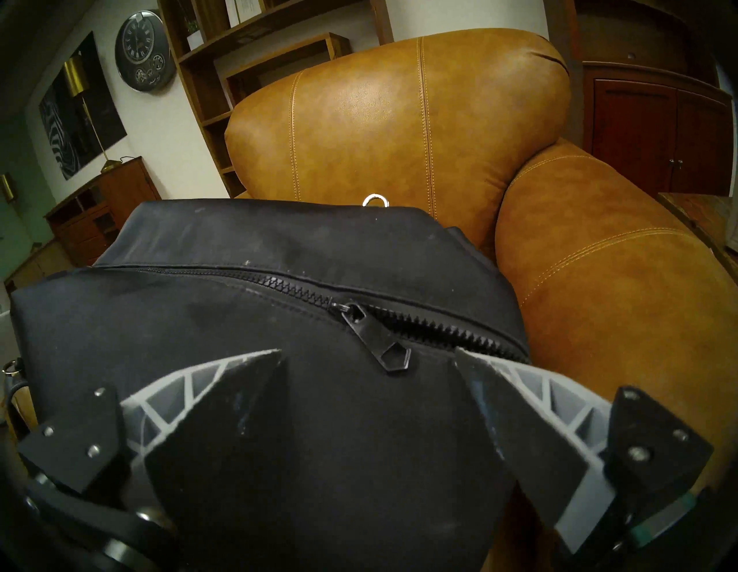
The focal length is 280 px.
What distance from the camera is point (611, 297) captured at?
0.214m

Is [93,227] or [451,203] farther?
[93,227]

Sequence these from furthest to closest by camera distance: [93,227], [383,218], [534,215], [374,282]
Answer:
[93,227], [534,215], [383,218], [374,282]

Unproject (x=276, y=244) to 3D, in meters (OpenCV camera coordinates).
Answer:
(-0.050, -0.020, 0.156)

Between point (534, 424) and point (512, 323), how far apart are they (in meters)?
0.067

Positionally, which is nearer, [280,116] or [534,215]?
[534,215]

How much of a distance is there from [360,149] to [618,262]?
1.502 feet

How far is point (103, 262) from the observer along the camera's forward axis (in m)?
0.224

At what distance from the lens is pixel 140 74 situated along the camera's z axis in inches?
59.76

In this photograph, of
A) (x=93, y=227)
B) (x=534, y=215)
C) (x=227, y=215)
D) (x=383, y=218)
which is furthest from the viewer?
(x=93, y=227)

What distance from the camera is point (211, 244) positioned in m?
0.172

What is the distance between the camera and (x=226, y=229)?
0.177 m

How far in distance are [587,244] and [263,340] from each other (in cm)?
32.6

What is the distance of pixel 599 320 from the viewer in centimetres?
21.0

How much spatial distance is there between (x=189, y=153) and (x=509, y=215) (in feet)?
7.446

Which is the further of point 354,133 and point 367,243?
point 354,133

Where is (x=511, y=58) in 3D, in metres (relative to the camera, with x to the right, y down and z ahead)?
(0.270, -0.407, 0.442)

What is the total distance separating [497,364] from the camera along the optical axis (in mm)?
87

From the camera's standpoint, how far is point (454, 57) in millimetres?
469

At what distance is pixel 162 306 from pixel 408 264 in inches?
4.92

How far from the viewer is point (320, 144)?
22.13 inches

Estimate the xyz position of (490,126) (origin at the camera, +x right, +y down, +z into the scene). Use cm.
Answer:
(22.5, -27.6, 47.3)

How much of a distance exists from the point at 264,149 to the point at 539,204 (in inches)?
22.57
